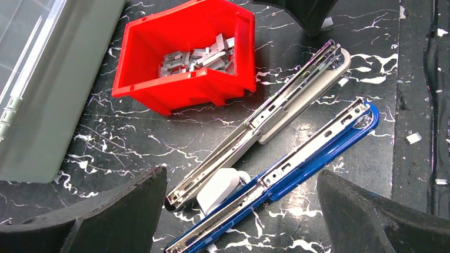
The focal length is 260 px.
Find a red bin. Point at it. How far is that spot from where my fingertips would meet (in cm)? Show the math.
Where the fingertips would meet: at (240, 174), depth ≈ 14.9 cm
Red bin: at (182, 29), depth ≈ 36.5 cm
Ahead = object depth - fingertip depth = 36.5 - 14.9 = 21.6 cm
Right of the fingertips ≈ -8.7 cm
Down from the fingertips ≈ -18.3 cm
Straight-line distance = √(ahead² + right² + down²) = √(21.6² + (-8.7)² + (-18.3)²) = 29.6 cm
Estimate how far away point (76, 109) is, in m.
0.442
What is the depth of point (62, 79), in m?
0.411
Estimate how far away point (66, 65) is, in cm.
41.4
